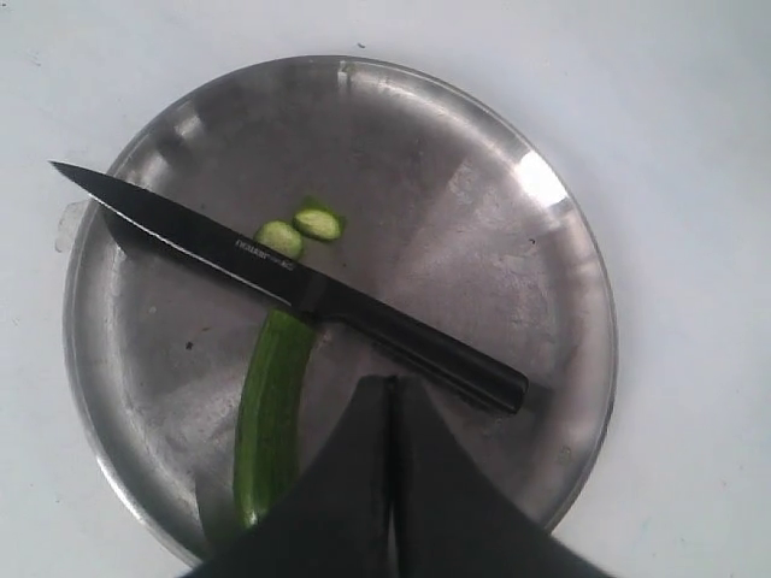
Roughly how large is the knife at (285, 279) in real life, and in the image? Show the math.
True size: about 24.1 cm
Edge pixels: (52, 162), (522, 399)
Size in the image = sqrt((522 - 52)^2 + (399 - 162)^2) = 526 px
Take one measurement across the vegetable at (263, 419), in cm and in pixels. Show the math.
True size: about 2.5 cm
Edge pixels: (239, 416), (296, 423)
Size in the image = sqrt((296 - 239)^2 + (423 - 416)^2) = 57 px
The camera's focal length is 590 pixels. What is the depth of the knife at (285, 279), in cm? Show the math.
Distance from the camera = focal length * true size / size in the image = 590 * 24.1 / 526 = 27.0 cm
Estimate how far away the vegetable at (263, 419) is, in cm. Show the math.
Distance from the camera = focal length * true size / size in the image = 590 * 2.5 / 57 = 25.9 cm
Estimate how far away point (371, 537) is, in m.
0.07
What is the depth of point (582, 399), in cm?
30.1
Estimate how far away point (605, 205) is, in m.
0.36
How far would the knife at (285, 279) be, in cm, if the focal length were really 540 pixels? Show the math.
Distance from the camera = focal length * true size / size in the image = 540 * 24.1 / 526 = 24.7 cm
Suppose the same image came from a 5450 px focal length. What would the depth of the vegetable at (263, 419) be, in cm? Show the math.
Distance from the camera = focal length * true size / size in the image = 5450 * 2.5 / 57 = 239.0 cm
